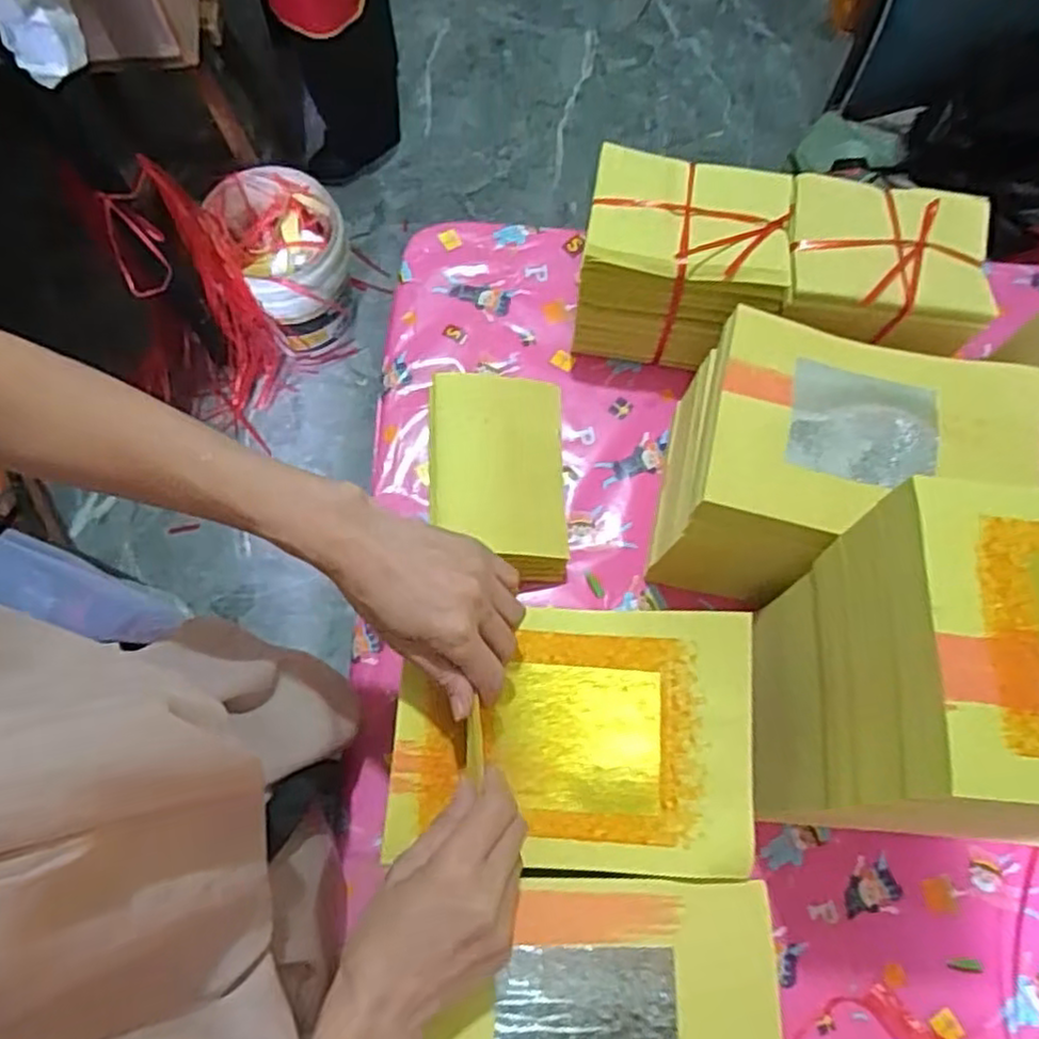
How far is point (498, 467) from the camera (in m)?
0.60
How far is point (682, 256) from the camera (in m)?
0.59
